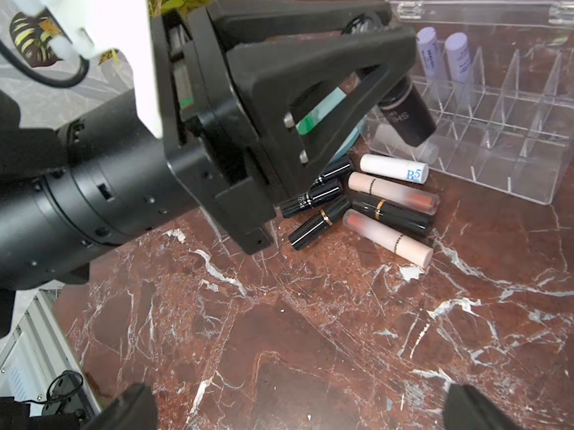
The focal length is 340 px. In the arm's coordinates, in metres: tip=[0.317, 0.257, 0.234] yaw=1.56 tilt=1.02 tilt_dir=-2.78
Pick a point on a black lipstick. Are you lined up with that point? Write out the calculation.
Black lipstick: at (408, 118)
Spot straight below the gripper: (441, 389)
Gap right in the picture ≈ 0.033 m (measured in the arm's xy plane; from this camera angle, the point appears left of the landing spot)
Gap up in the picture ≈ 0.120 m
Picture right, in the arm's axes = (cos(yaw), sin(yaw)) = (cos(1.56), sin(1.56)) = (0.011, 1.000)
Picture up, in the arm's axes = (-sin(yaw), cos(yaw)) = (-1.000, 0.011)
Move = gap right × picture right + gap up × picture up = 0.033 × (0.011, 1.000) + 0.120 × (-1.000, 0.011) = (-0.120, 0.034) m
Target = tip + move = (0.317, 0.257) + (-0.120, 0.034) = (0.197, 0.291) m
Length of the move = √((-0.120)² + 0.034²) = 0.125 m
Lined up (within 0.02 m)? 0.125 ≥ 0.02, so no
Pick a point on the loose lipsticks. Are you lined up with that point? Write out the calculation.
Loose lipsticks: at (379, 210)
Spot straight below the gripper: (441, 389)
Gap right in the picture ≈ -0.030 m
Gap up in the picture ≈ 0.147 m
Picture right, in the arm's axes = (cos(yaw), sin(yaw)) = (cos(1.56), sin(1.56)) = (0.011, 1.000)
Picture up, in the arm's axes = (-sin(yaw), cos(yaw)) = (-1.000, 0.011)
Move = gap right × picture right + gap up × picture up = -0.030 × (0.011, 1.000) + 0.147 × (-1.000, 0.011) = (-0.147, -0.028) m
Target = tip + move = (0.317, 0.257) + (-0.147, -0.028) = (0.170, 0.229) m
Length of the move = √((-0.147)² + (-0.028)²) = 0.150 m
Lined up (within 0.02 m)? 0.150 ≥ 0.02, so no
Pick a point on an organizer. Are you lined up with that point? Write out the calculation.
Organizer: at (556, 163)
Spot straight below the gripper: (441, 389)
Gap right in the picture ≈ 0.120 m
Gap up in the picture ≈ 0.160 m
Picture right, in the arm's axes = (cos(yaw), sin(yaw)) = (cos(1.56), sin(1.56)) = (0.011, 1.000)
Picture up, in the arm's axes = (-sin(yaw), cos(yaw)) = (-1.000, 0.011)
Move = gap right × picture right + gap up × picture up = 0.120 × (0.011, 1.000) + 0.160 × (-1.000, 0.011) = (-0.159, 0.122) m
Target = tip + move = (0.317, 0.257) + (-0.159, 0.122) = (0.158, 0.379) m
Length of the move = √((-0.159)² + 0.122²) = 0.200 m
Lined up (within 0.02 m)? 0.200 ≥ 0.02, so no
